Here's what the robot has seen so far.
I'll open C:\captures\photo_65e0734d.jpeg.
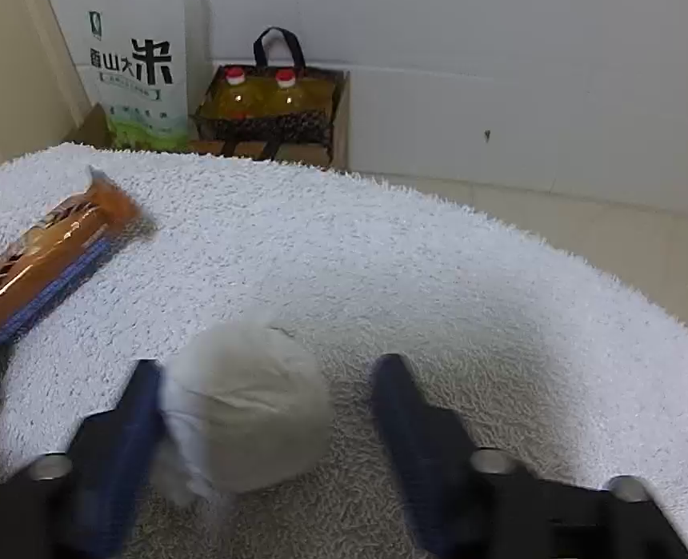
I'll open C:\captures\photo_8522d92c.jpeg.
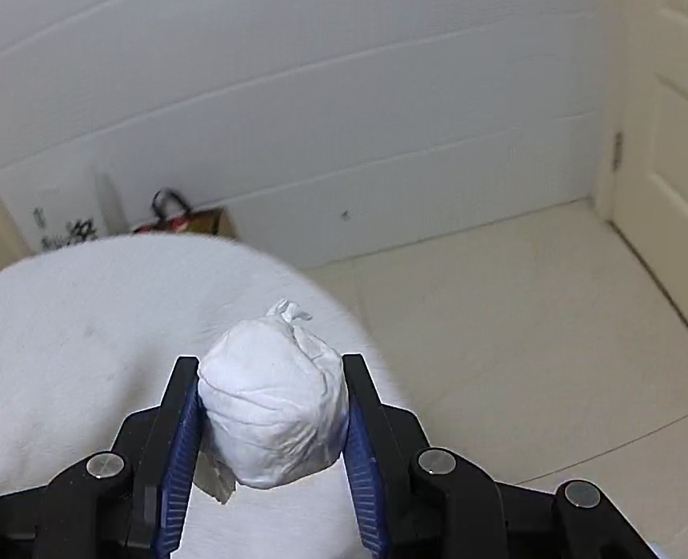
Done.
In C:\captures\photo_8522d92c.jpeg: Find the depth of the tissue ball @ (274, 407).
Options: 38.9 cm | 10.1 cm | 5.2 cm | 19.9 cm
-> 10.1 cm
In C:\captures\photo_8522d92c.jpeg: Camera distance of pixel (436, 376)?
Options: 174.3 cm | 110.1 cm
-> 110.1 cm
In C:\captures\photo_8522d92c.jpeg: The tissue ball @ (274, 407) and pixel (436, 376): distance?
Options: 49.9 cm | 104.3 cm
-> 104.3 cm
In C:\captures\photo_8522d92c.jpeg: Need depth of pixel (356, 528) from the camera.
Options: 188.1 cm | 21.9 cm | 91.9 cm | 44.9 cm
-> 21.9 cm
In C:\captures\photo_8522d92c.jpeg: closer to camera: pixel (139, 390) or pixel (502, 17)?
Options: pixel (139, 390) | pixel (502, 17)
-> pixel (139, 390)
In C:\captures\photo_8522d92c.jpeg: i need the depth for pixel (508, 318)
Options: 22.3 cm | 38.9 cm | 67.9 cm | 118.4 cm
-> 118.4 cm
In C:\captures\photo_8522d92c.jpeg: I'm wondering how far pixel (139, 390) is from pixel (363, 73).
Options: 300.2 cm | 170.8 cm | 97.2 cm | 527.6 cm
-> 97.2 cm
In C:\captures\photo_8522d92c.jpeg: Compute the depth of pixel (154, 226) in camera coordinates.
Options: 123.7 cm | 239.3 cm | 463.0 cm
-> 123.7 cm
